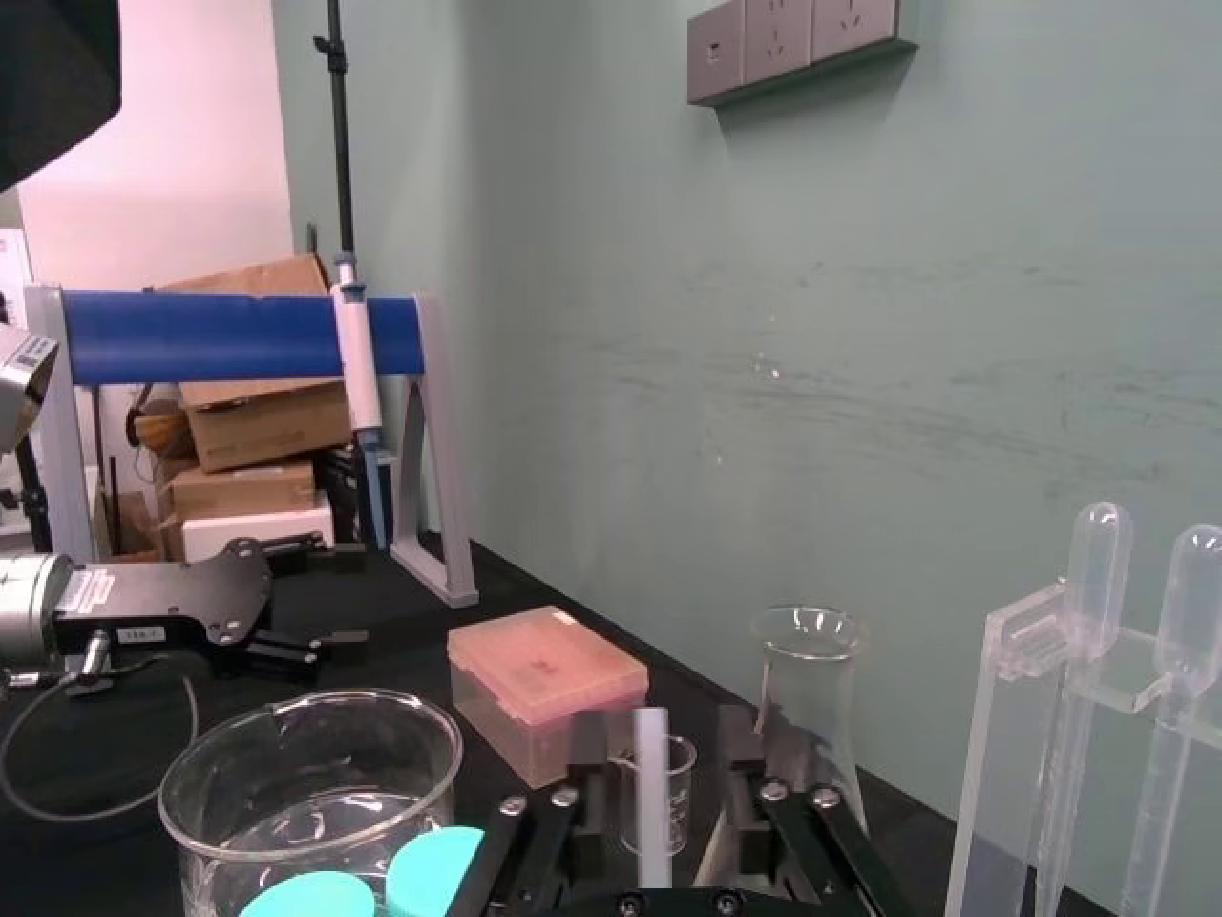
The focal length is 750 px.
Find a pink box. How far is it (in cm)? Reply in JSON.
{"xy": [527, 669], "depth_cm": 45.5}
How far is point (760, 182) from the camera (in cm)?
80.3
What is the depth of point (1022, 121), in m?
0.58
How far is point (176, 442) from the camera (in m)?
2.00
